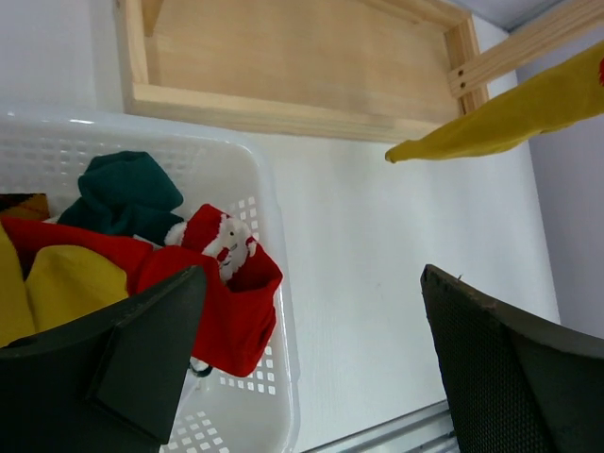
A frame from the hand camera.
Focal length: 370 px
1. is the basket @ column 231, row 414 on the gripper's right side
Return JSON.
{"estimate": false}
